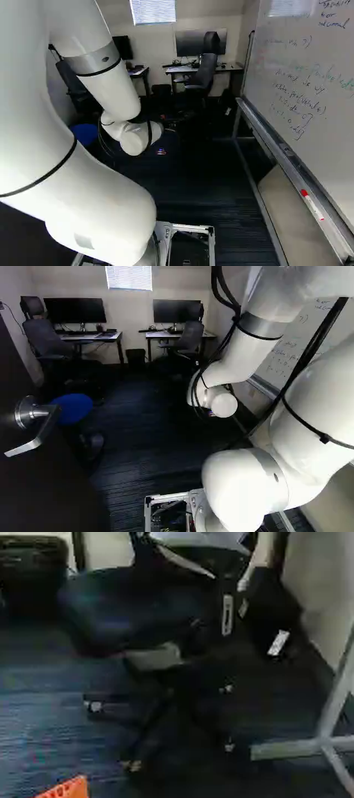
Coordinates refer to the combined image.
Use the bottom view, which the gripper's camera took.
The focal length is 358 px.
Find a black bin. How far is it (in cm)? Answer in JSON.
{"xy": [27, 576], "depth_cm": 188.8}
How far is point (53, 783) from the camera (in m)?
1.223
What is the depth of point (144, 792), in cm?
123.1
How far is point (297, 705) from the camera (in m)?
1.676
